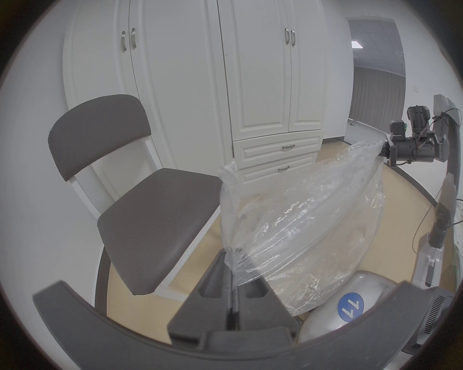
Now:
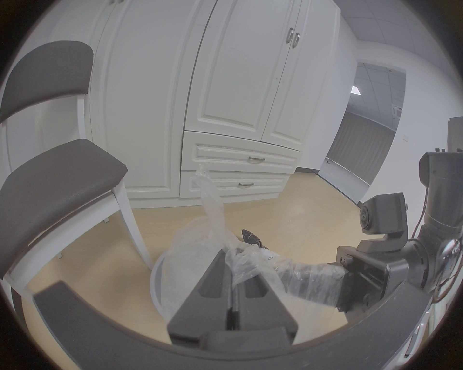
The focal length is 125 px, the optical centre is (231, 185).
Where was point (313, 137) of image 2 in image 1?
[330, 106]
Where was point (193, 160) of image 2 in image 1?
[243, 161]
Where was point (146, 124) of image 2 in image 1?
[204, 145]
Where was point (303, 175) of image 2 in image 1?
[331, 145]
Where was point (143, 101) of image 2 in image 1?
[198, 128]
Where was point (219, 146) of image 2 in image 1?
[259, 145]
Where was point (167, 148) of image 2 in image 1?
[223, 158]
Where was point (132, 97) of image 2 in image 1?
[189, 128]
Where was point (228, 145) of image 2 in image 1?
[266, 143]
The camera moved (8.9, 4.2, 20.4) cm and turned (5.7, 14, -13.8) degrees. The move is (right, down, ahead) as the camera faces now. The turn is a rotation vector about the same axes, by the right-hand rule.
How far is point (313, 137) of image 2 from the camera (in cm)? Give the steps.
Match in image 1: (330, 106)
Lens distortion: too large to triangulate
Depth ~ 157.6 cm
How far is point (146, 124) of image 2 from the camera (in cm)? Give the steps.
Match in image 1: (204, 145)
Lens distortion: too large to triangulate
Depth ~ 40.0 cm
